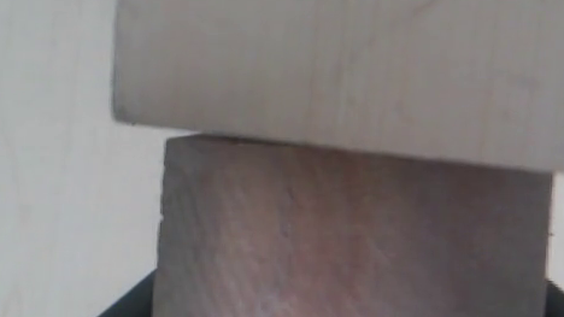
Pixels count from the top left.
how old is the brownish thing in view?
Can't tell its age from a photo.
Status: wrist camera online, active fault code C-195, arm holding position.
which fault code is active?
The active fault code is C-195.
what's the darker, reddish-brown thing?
a block
what's the in-plane offset to the point at (x=416, y=9) from the tool tip's line
right 9mm, up 61mm
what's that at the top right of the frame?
a pale beige block
